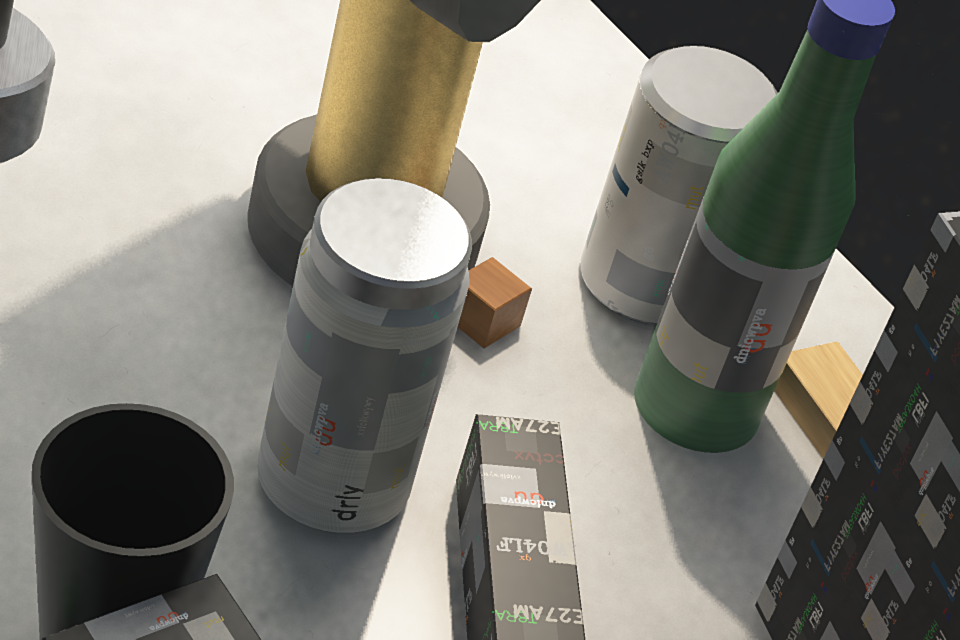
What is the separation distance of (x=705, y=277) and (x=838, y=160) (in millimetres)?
80

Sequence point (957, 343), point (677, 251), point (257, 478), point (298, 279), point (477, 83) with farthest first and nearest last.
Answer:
point (477, 83) > point (677, 251) > point (257, 478) > point (298, 279) > point (957, 343)

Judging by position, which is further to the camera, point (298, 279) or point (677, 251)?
point (677, 251)

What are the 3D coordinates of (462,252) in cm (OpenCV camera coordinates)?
(-0.7, -2.6, 84.1)

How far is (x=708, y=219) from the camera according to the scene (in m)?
0.932

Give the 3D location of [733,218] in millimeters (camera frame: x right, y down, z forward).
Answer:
(105, -42, 917)

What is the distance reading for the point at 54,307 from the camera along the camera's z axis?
0.981 meters

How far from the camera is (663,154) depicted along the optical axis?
98.5cm

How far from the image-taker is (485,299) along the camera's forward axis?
100.5 cm

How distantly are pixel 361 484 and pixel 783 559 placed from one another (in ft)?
0.580

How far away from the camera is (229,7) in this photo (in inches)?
45.77

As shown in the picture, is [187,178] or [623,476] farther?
[187,178]

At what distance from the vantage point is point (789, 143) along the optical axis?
0.894 m

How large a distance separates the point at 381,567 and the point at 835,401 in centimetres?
23.5

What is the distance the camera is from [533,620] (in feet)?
2.801

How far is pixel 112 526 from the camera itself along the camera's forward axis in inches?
33.01

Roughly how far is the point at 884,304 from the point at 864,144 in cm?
159.8
